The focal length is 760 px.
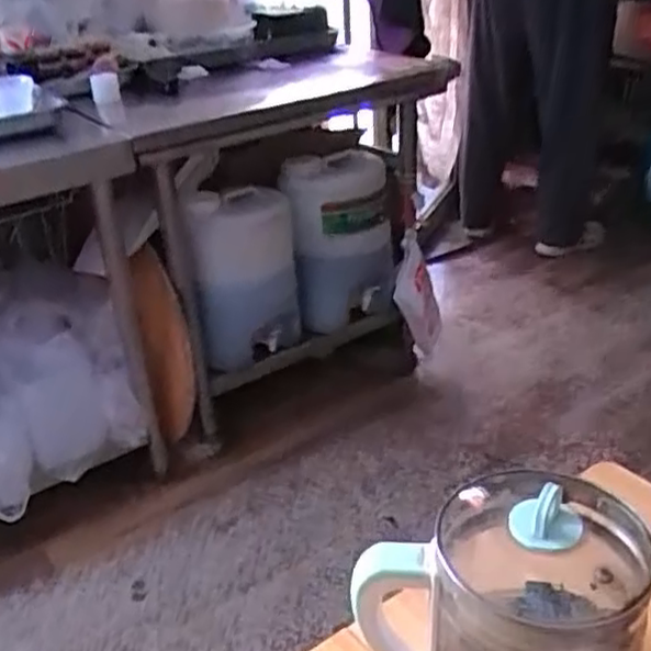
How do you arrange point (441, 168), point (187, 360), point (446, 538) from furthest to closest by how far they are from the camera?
point (441, 168) → point (187, 360) → point (446, 538)

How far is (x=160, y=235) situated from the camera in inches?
63.36

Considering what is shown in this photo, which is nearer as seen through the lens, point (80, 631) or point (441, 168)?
point (80, 631)

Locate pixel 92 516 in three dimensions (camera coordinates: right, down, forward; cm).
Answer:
(-49.1, 40.3, 159.8)

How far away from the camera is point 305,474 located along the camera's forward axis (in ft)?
5.72

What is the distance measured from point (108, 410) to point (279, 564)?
474 mm

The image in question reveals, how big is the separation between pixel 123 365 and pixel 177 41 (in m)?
0.89

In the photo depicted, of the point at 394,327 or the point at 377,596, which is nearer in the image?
the point at 377,596

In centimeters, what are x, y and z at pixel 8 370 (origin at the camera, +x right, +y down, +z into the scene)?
(-60.3, 8.5, 144.1)

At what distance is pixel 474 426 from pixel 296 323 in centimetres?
52.4

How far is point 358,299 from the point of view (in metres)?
2.00

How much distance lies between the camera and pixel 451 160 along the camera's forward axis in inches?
111.85

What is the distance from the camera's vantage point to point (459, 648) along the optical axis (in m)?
0.59

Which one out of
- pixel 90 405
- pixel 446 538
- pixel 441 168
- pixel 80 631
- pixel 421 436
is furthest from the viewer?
pixel 441 168

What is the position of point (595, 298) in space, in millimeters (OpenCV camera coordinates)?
(843, -86, 2398)

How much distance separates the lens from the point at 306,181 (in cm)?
183.1

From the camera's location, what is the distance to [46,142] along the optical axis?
4.814 feet

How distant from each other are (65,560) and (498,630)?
1.22 meters

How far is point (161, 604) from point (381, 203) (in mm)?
1087

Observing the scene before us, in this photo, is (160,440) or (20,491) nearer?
(20,491)

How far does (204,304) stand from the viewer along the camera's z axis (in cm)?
173.9

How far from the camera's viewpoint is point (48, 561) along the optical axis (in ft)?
4.92

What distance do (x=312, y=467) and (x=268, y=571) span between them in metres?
0.32
